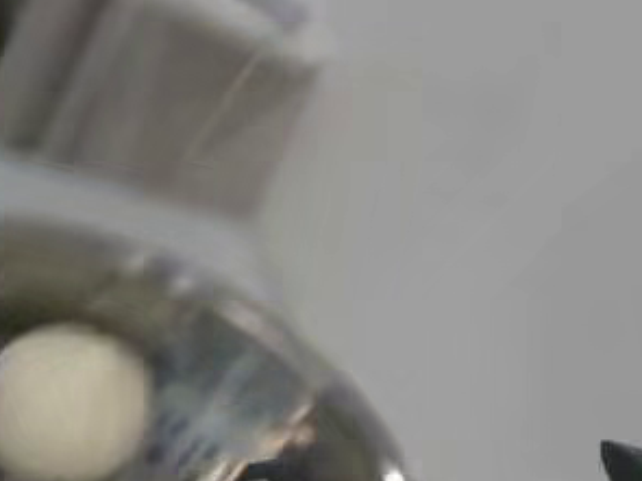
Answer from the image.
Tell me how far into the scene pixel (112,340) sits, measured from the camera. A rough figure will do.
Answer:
39 centimetres.
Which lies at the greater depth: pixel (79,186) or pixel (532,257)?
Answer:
Pixel (79,186).
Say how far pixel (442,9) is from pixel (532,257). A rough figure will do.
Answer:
31 centimetres.
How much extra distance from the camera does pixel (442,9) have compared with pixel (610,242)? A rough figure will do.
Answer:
23 centimetres.
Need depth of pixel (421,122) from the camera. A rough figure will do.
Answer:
73 centimetres.
